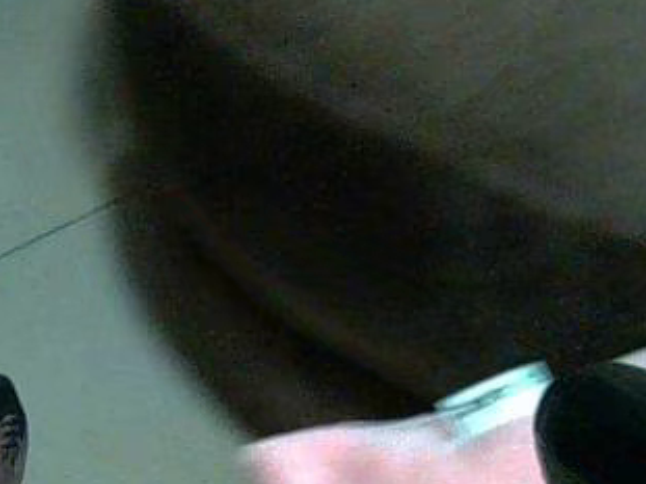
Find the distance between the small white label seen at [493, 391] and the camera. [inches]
10.9
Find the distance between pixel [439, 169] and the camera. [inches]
13.6
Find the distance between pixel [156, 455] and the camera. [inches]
23.9
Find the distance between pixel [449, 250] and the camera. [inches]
14.3
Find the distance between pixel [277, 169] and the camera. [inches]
16.0
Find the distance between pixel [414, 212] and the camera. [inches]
14.3
